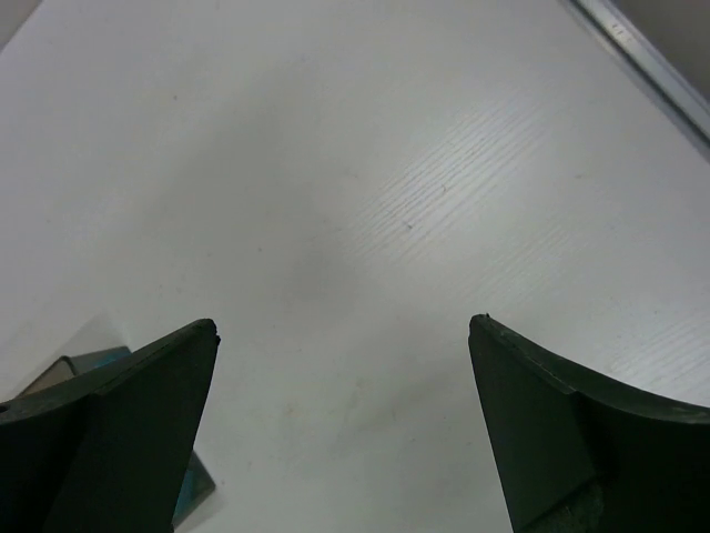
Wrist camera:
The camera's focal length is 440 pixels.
1. what is distance of the spot at (x=659, y=411) to the camera
Measure in centimetres. Use a full sentence.
From the viewpoint of this photo, the spot at (x=659, y=411) is 6.7 centimetres away.
2. Tell me the distance from the viewpoint to the spot at (x=341, y=234). Measure in centimetres. Use a full sentence.
The estimated depth of the spot at (x=341, y=234) from the camera is 34.1 centimetres.
3. Between the spot at (x=413, y=340) and the spot at (x=125, y=230), which is further from where the shot was taken? Use a full sentence.
When the spot at (x=125, y=230) and the spot at (x=413, y=340) are compared by camera distance, the farther is the spot at (x=125, y=230).
